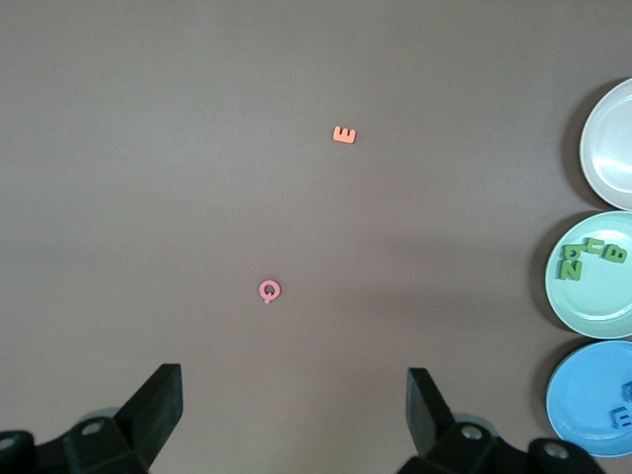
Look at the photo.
Let me know the depth of the surface at (340, 317). 24.7 in
How far is the surface at (19, 376) from me, looking through this camera? 26.2 in
How far does the surface at (6, 180) lie from the point of view of this shot? 24.4 in
What distance separates the surface at (160, 187) from the camera? 24.0 in
Estimate the camera's range to the surface at (590, 451). 24.7 in
I'd like the distance from the camera to the surface at (213, 297). 24.9 in
